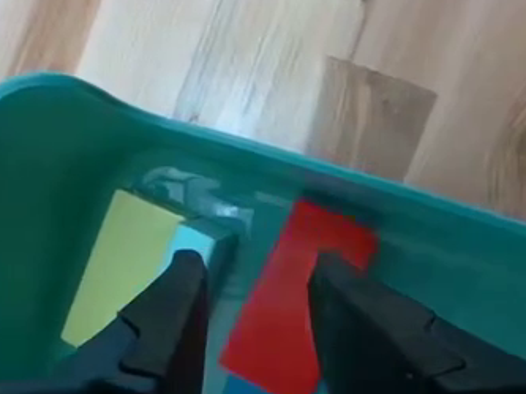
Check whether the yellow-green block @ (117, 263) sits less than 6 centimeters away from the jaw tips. no
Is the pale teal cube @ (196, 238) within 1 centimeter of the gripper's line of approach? no
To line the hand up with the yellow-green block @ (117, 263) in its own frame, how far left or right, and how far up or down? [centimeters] left 4.3; down 3.2
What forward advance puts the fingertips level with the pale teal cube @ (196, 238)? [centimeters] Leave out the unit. 5.7
